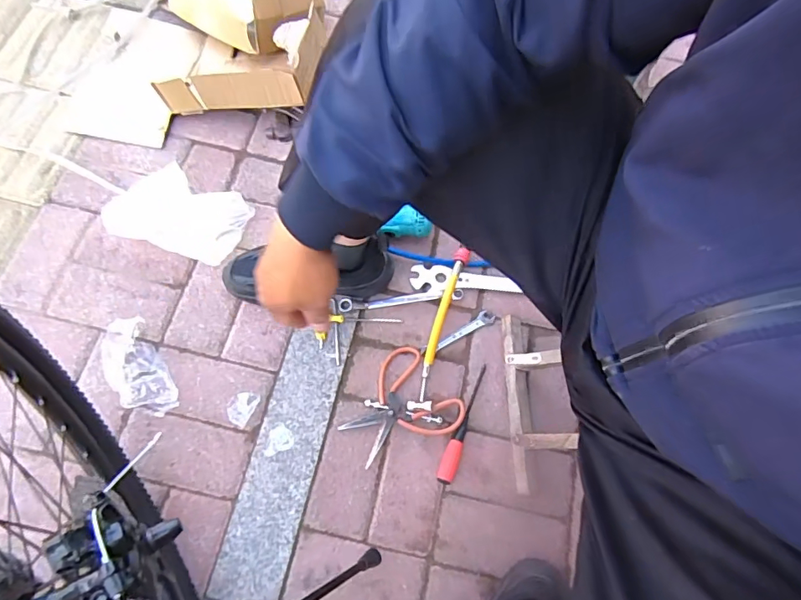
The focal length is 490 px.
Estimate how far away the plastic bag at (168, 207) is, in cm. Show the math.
Opposite edges: (108, 201), (239, 242)
True span across the view ≈ 24.0 cm
Span in pixels = √((239 - 108)² + (242 - 201)²) = 137 px
Depth = focal length · true span / span in pixels = 490 · 24.0 / 137 = 85.8 cm
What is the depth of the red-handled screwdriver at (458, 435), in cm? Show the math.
Opposite edges: (482, 366), (443, 483)
True span across the view ≈ 20.2 cm
Span in pixels = √((482 - 443)² + (483 - 366)²) = 123 px
Depth = focal length · true span / span in pixels = 490 · 20.2 / 123 = 80.5 cm
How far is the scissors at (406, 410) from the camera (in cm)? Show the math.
Opposite edges: (337, 429), (422, 355)
True span across the view ≈ 18.4 cm
Span in pixels = √((422 - 337)² + (429 - 355)²) = 113 px
Depth = focal length · true span / span in pixels = 490 · 18.4 / 113 = 79.8 cm
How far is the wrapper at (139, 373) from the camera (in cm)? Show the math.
Opposite edges: (113, 321), (162, 416)
True span across the view ≈ 16.5 cm
Span in pixels = √((162 - 113)² + (416 - 321)²) = 107 px
Depth = focal length · true span / span in pixels = 490 · 16.5 / 107 = 75.6 cm
